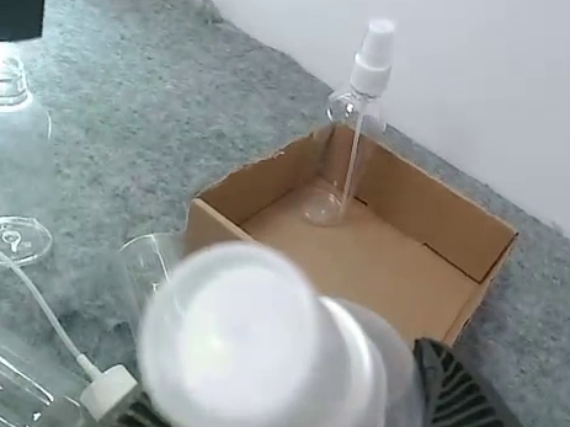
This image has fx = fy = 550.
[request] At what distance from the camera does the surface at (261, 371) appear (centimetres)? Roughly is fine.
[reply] 7
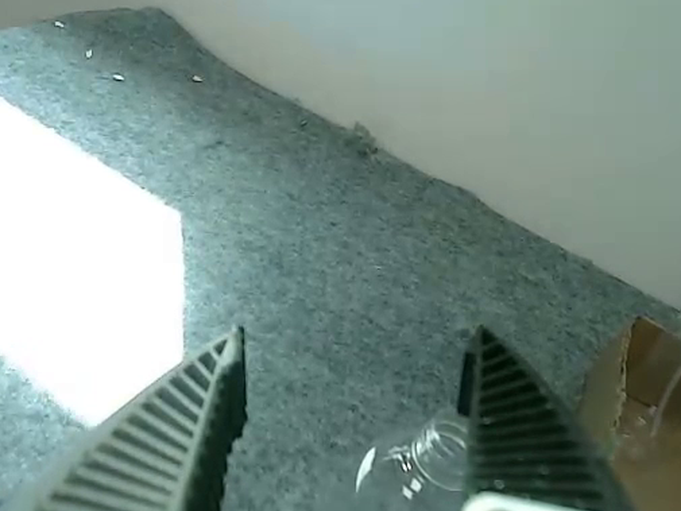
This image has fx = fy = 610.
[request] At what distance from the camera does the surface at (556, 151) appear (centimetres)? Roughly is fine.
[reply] 47
